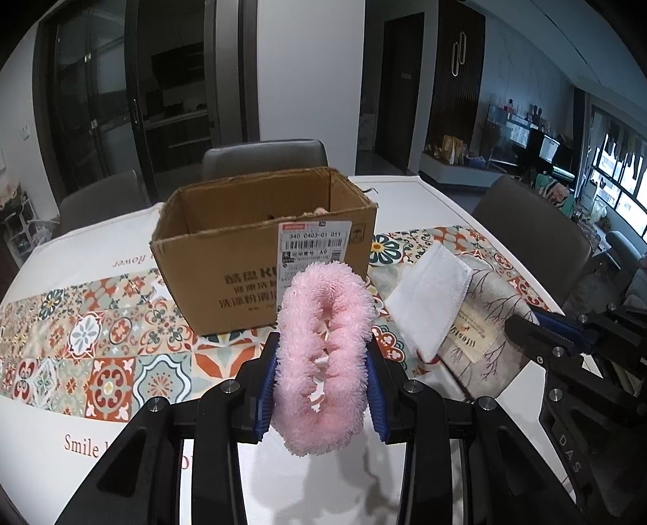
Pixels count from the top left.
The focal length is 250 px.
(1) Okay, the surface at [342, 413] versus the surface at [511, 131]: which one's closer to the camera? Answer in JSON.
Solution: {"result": "surface at [342, 413]"}
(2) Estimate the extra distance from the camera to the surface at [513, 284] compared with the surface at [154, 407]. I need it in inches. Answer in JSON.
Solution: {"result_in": 13.1}
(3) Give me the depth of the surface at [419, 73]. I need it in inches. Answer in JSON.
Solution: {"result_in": 80.5}
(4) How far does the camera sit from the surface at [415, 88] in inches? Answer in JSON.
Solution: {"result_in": 87.1}
